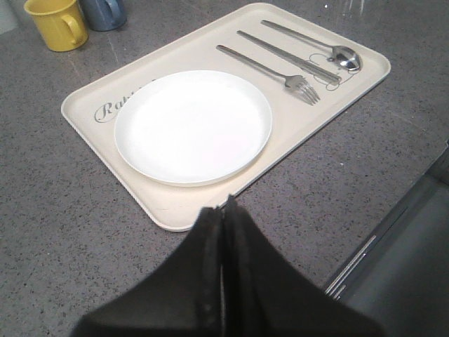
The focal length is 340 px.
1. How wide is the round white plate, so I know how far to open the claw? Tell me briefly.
For the round white plate, the width is 180 mm.
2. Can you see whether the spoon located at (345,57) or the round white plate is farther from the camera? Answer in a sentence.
Of the spoon located at (345,57) and the round white plate, the more distant from the viewpoint is the spoon.
